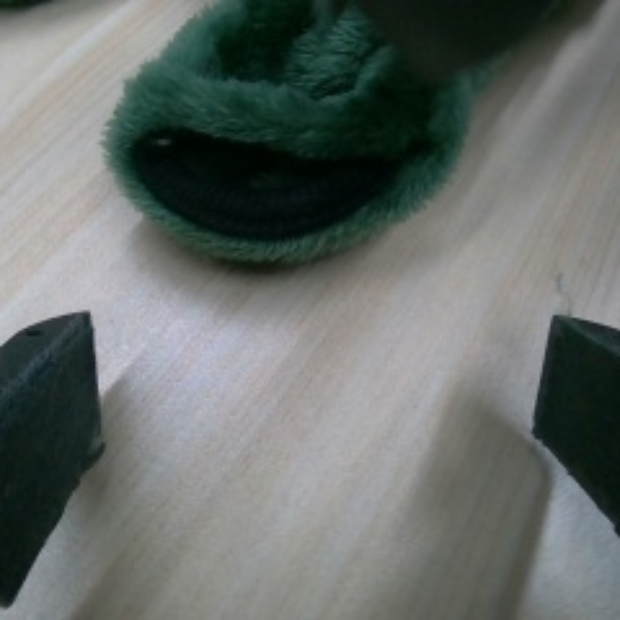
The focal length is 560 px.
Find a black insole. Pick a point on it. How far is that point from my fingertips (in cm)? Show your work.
Where the fingertips would meet: at (316, 347), depth ~ 11.4 cm
Black insole: at (257, 192), depth ~ 10.8 cm
Ahead = object depth - fingertip depth = 10.8 - 11.4 = -0.6 cm
Right of the fingertips ~ -1.2 cm
Down from the fingertips ~ -3.0 cm
Total distance = sqrt(ahead**2 + right**2 + down**2) = sqrt((-0.6)**2 + (-1.2)**2 + (-3.0)**2) = 3.3 cm
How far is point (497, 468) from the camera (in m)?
0.10
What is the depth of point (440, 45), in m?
0.07
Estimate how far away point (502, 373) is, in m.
0.11
